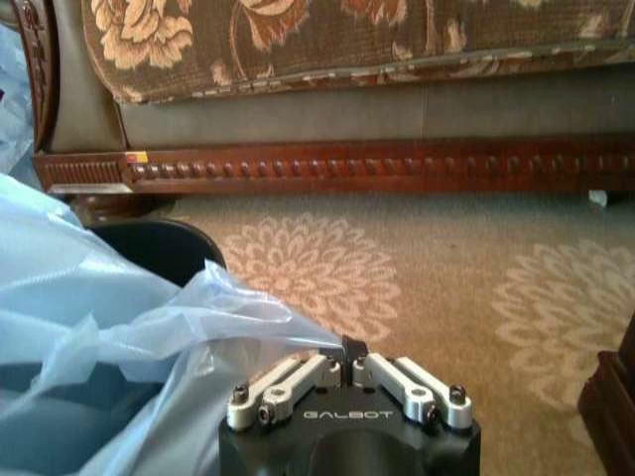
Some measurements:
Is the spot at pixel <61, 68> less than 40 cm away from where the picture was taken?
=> No.
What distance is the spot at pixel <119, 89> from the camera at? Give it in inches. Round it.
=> 24 in or so.
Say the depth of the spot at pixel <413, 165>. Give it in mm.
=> Looks like 654 mm.
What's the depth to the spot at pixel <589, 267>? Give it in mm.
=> Close to 581 mm.
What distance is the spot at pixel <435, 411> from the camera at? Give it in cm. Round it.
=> Estimated at 12 cm.
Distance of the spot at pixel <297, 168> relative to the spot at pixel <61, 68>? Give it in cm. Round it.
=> Just about 54 cm.
